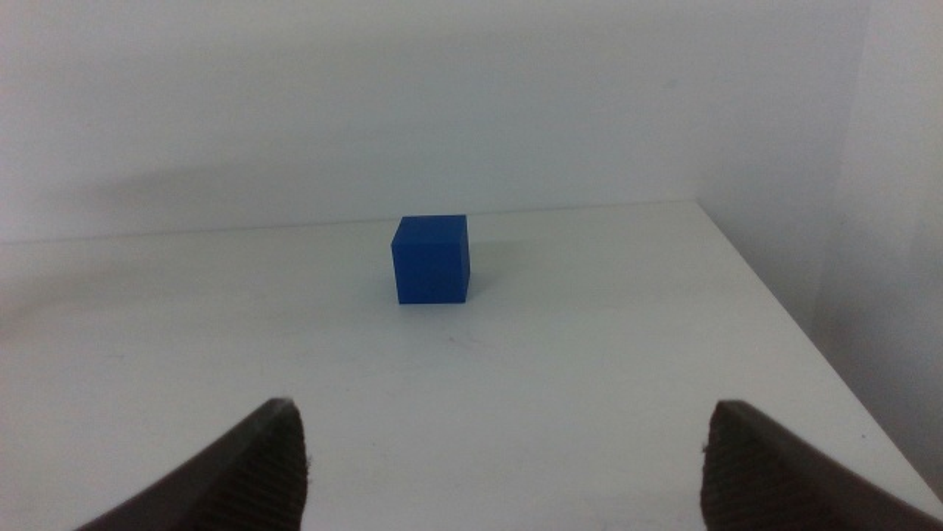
[request] Quick check: width of the blue cube in millimeters? Number only.
[reply] 55
